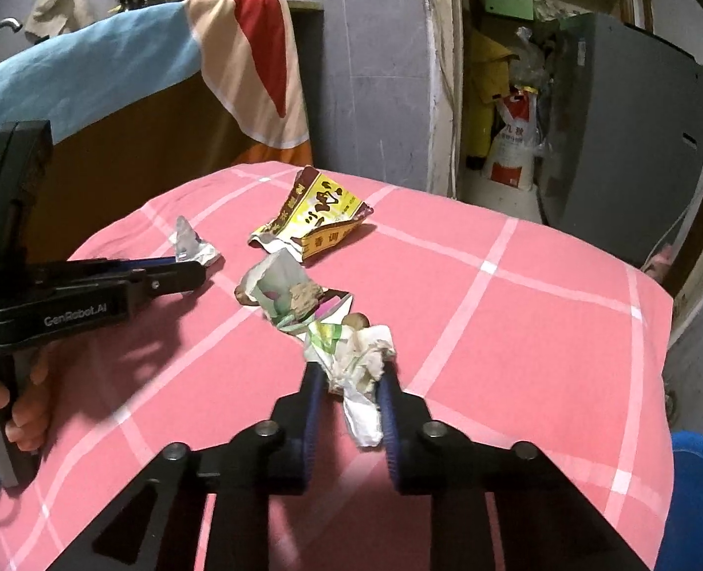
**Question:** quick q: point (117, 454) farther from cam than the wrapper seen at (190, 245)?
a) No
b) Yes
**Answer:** a

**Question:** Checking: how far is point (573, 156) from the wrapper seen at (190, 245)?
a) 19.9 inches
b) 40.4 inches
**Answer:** b

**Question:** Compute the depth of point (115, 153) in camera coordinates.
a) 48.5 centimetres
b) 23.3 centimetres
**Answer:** b

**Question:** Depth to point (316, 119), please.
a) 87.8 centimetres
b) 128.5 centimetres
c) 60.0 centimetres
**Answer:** c

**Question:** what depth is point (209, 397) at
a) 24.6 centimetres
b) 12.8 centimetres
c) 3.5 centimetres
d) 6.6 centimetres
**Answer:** b

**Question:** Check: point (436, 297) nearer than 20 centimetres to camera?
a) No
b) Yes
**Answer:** b

